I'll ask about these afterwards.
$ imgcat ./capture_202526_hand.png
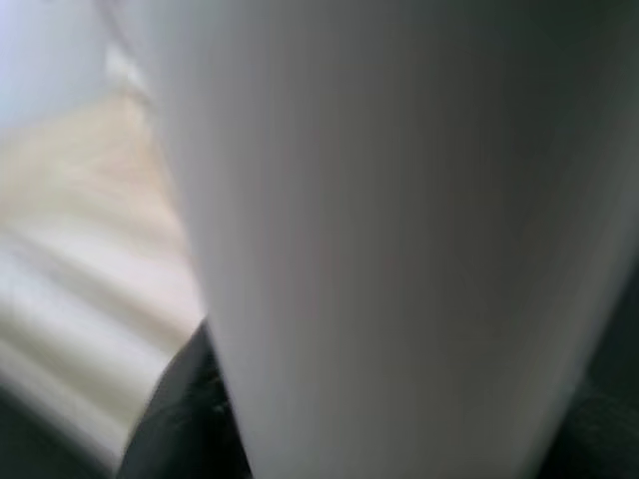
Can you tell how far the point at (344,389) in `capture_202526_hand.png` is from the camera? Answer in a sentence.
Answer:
Relative to the camera, the point at (344,389) in `capture_202526_hand.png` sits at a depth of 2.4 in.
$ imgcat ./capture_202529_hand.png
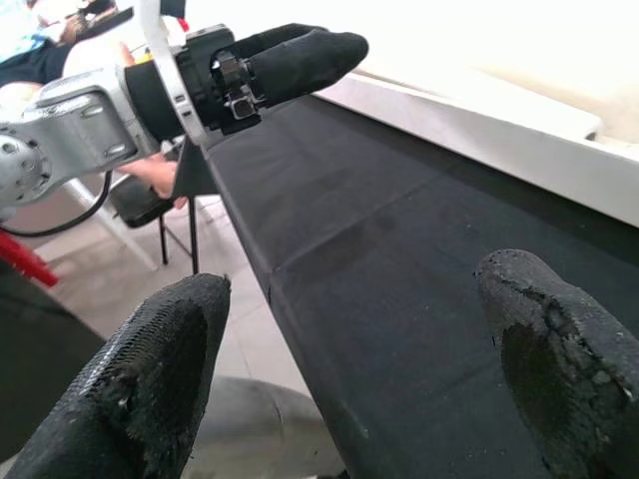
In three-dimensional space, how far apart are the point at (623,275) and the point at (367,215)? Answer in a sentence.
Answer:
Measured point to point, the point at (623,275) and the point at (367,215) are 6.1 in apart.
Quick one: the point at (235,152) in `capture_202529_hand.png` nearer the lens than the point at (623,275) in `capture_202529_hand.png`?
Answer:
No
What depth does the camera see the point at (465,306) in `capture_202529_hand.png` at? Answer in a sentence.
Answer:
The distance between the lens and the point at (465,306) in `capture_202529_hand.png` is 8.5 in.
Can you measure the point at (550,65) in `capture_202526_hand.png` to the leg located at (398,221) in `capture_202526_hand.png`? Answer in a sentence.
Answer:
Taking depth into account, the point at (550,65) in `capture_202526_hand.png` and the leg located at (398,221) in `capture_202526_hand.png` are 0.9 in apart.
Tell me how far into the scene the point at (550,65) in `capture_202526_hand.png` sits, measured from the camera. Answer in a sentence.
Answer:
The point at (550,65) in `capture_202526_hand.png` appears at a camera distance of 1.7 in.
